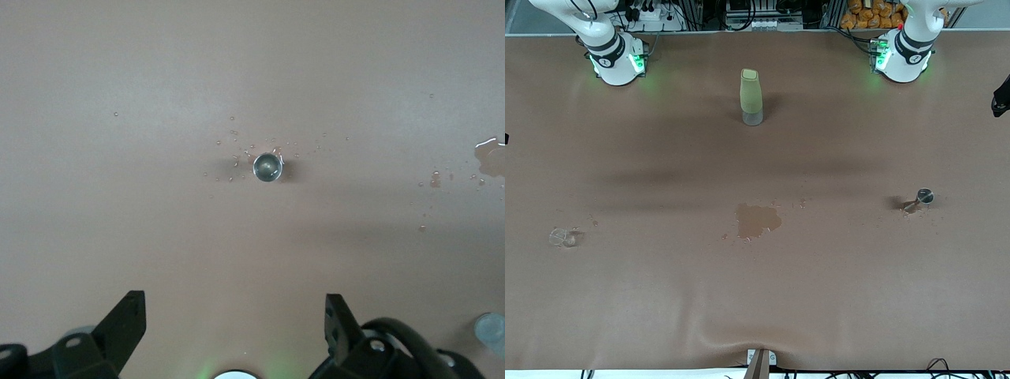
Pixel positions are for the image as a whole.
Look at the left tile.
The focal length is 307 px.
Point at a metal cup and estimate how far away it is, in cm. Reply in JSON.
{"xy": [267, 166], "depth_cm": 57.0}
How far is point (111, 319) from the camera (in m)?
0.121
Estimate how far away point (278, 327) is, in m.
0.681
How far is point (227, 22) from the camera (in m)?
0.581
